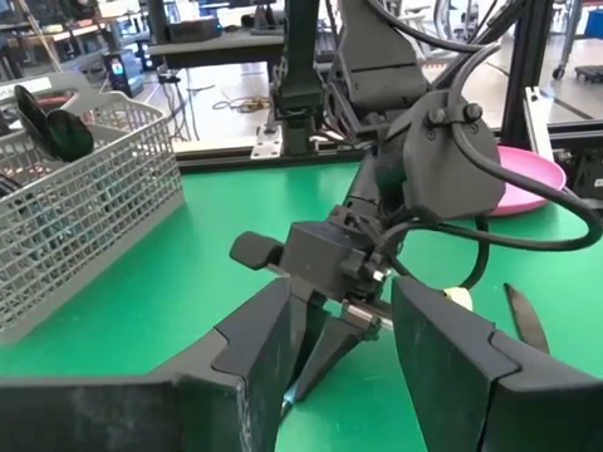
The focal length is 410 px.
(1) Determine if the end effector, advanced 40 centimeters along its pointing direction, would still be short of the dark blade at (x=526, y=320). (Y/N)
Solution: N.
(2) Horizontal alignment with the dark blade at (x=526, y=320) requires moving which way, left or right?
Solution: Right.
